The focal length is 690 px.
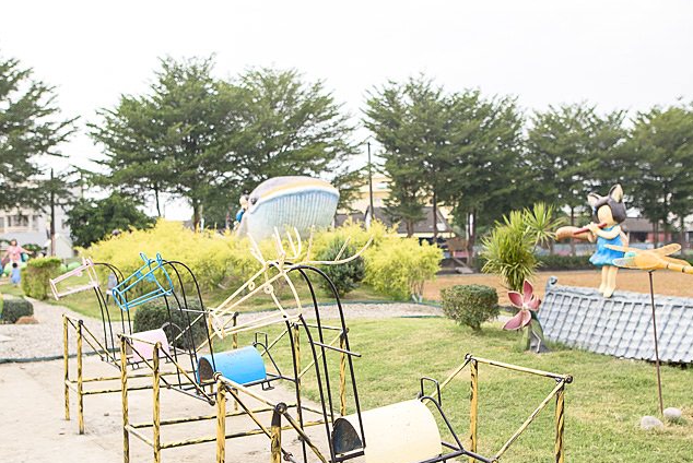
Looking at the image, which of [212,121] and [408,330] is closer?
[408,330]

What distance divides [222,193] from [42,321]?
62.1 feet

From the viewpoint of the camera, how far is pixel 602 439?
577cm

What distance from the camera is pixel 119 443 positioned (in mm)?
6031

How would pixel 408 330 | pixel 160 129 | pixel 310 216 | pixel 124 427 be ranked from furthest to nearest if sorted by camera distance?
pixel 160 129 → pixel 310 216 → pixel 408 330 → pixel 124 427

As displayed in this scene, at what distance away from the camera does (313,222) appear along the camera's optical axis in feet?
64.4

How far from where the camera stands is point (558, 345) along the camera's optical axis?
9.29 metres

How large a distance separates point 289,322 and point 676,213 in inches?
1700

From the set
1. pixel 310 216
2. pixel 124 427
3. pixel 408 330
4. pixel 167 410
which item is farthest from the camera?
pixel 310 216

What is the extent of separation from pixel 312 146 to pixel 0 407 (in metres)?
29.8

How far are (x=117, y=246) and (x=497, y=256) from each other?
1371 centimetres

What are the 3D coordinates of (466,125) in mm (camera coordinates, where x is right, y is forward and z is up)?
(6436, 37815, 5705)

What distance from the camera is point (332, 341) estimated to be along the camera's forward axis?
30.6 feet

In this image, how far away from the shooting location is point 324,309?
15.0 m

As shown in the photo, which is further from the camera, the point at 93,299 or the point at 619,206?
the point at 93,299

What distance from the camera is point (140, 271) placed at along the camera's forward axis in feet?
19.7

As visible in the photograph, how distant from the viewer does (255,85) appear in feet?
123

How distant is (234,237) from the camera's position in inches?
725

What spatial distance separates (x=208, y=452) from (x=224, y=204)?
29876 millimetres

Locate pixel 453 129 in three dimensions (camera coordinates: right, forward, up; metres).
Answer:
(5.81, 38.33, 5.55)

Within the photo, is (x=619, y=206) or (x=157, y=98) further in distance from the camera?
(x=157, y=98)

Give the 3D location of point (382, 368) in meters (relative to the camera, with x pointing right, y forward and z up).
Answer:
(0.47, 9.13, -1.83)

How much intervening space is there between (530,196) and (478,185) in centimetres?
308
